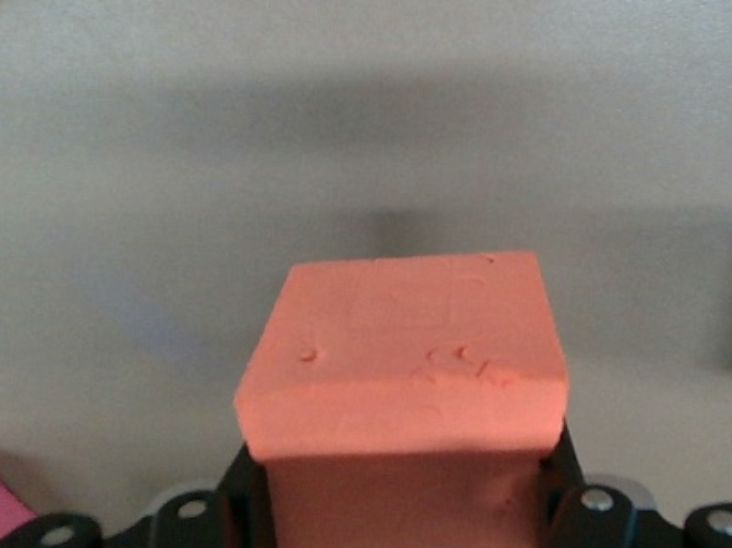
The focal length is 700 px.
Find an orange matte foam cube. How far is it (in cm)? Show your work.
Pixel: (401, 396)
Endpoints: (244, 431), (561, 431)
Size in pixels = 561 - 244 = 317 px
True size: about 5.8 cm
Distance = focal length * true size / size in pixels = 700 * 5.8 / 317 = 12.8 cm
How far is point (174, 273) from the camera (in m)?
0.303
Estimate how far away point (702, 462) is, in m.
0.289
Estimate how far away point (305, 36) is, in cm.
27.4
